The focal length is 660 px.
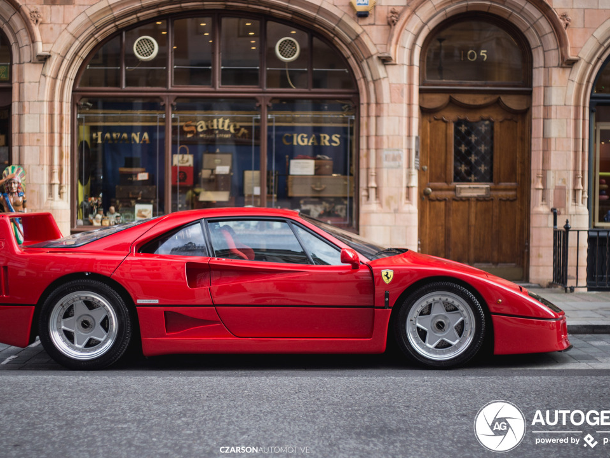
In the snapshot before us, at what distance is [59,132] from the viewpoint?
10.4 m

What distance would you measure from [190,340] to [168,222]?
3.30ft

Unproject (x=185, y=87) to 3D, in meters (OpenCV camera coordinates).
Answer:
(-1.95, -2.31, 10.75)

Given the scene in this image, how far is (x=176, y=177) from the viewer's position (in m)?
10.9

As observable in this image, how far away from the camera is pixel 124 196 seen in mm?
10880

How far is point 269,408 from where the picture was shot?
4.24 meters

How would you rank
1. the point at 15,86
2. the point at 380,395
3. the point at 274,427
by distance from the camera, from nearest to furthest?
the point at 274,427
the point at 380,395
the point at 15,86

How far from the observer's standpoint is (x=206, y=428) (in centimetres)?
383

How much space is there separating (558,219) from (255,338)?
705cm

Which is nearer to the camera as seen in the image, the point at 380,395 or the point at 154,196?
the point at 380,395

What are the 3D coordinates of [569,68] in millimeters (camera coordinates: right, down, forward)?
(4152, -2530, 10720)

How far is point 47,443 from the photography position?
356cm

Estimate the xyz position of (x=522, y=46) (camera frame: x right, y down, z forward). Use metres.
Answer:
(3.53, -2.96, 11.03)

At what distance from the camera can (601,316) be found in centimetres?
772

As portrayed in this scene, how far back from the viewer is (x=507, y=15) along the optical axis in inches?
423

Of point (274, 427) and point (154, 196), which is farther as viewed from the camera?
point (154, 196)

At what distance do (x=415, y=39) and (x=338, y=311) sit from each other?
6648mm

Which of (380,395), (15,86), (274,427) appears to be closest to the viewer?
(274,427)

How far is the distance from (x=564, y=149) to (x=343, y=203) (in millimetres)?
3558

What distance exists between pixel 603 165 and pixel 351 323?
25.1ft

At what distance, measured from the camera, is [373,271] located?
5.26 metres

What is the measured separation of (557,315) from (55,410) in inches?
152

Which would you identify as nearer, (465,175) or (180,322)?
(180,322)
